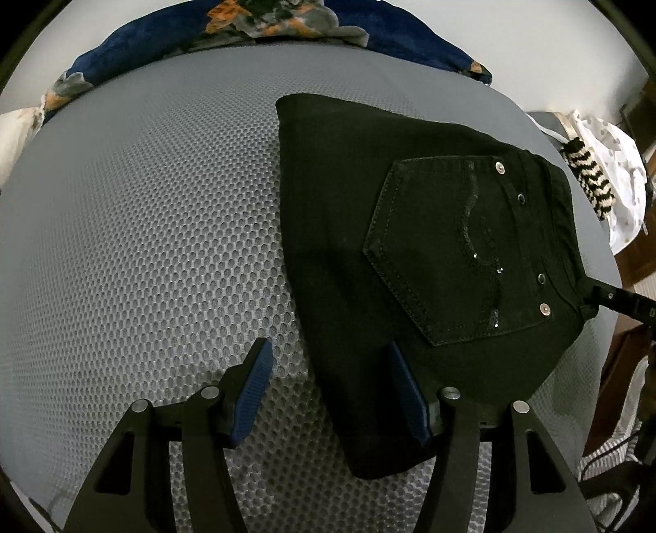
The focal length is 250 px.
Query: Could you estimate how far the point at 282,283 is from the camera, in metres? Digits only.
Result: 0.132
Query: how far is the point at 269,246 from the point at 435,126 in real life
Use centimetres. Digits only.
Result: 14.0
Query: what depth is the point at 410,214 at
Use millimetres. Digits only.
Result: 131
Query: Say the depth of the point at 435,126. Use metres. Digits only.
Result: 0.143
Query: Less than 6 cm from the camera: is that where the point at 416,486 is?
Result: no
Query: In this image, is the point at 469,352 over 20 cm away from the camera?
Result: no
